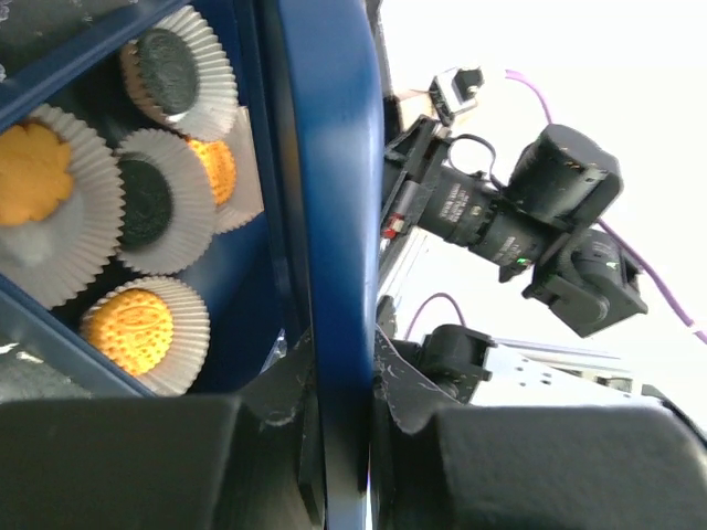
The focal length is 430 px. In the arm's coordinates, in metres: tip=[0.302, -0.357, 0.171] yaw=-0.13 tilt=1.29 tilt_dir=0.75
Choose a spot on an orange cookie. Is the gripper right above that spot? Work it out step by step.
Orange cookie: pixel (130, 328)
Spot straight below the gripper: (68, 300)
Gap right in the picture: about 0.027 m
Gap up in the picture: about -0.018 m
Picture right, in the arm's axes = (cos(yaw), sin(yaw)) = (cos(-0.13), sin(-0.13)) = (0.992, -0.130)
Picture up, in the arm's axes = (-sin(yaw), cos(yaw)) = (0.130, 0.992)
Move = gap right * picture right + gap up * picture up = 0.027 * (0.992, -0.130) + (-0.018) * (0.130, 0.992) = (0.024, -0.021) m
Target = tip + move = (0.302, -0.357) + (0.024, -0.021) = (0.326, -0.378) m
Distance to move = sqrt(0.024^2 + (-0.021)^2) = 0.032 m
Lined up (within 0.02 m)? 0.032 >= 0.02, so no
